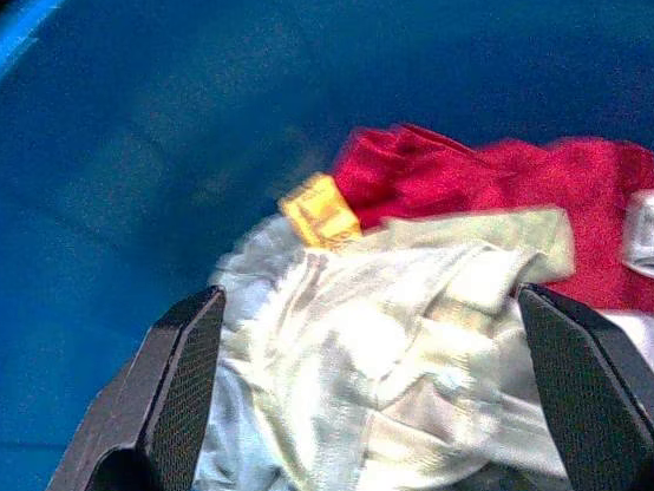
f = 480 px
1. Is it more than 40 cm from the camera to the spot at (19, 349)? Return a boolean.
False
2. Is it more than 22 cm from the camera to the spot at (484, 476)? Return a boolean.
False
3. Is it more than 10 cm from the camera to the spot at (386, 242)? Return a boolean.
True
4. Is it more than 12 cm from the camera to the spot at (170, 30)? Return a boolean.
True
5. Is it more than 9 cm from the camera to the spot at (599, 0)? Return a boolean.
True
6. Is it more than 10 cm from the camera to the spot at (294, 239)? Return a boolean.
True
